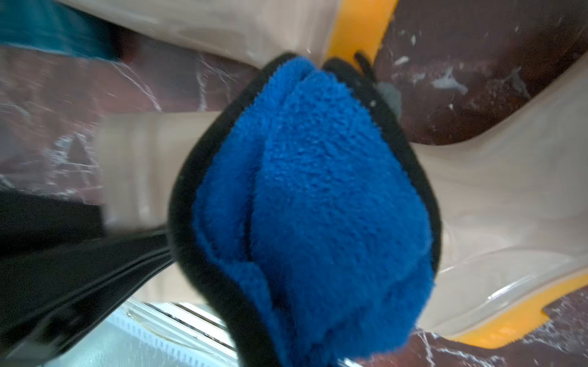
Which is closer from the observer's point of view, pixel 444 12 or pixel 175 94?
pixel 444 12

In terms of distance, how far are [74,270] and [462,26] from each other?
0.805 feet

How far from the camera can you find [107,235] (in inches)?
3.23

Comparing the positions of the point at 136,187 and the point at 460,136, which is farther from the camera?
the point at 460,136

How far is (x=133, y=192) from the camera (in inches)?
3.24

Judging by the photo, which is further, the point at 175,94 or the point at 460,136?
the point at 175,94

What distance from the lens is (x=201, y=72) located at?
0.649 ft

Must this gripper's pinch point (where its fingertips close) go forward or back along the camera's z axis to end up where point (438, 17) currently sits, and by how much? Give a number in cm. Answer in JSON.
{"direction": "forward", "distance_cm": 5.1}

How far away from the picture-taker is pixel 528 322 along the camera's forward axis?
138 mm

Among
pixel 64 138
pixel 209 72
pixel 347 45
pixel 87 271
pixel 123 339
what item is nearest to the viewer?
pixel 87 271

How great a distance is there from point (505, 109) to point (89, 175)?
1.463ft

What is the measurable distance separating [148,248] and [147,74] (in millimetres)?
199

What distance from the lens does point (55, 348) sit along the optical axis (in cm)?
8.4

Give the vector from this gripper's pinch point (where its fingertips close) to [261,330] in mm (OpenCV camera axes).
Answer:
(-7, -19, -48)

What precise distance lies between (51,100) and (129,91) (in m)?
0.12

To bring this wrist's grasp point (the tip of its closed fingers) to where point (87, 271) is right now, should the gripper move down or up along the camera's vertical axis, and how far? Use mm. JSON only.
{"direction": "up", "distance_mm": 21}

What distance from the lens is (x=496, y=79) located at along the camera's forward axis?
14.9cm

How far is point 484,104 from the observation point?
6.11 inches

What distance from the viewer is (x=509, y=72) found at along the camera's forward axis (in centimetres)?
14.7

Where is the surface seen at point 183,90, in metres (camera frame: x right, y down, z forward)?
(-0.107, -0.085, 0.208)

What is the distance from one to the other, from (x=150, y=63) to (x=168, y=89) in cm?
2.8

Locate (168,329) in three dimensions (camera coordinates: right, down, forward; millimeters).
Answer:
(-190, 218, 323)

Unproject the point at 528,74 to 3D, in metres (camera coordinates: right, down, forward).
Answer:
(0.168, -0.070, 0.145)

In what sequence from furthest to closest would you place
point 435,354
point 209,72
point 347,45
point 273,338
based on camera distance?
point 435,354 > point 209,72 > point 347,45 > point 273,338

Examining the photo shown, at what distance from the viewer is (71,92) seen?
0.787 ft

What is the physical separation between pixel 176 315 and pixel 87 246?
0.31 m

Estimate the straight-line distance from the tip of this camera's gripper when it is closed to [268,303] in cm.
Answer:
5.0
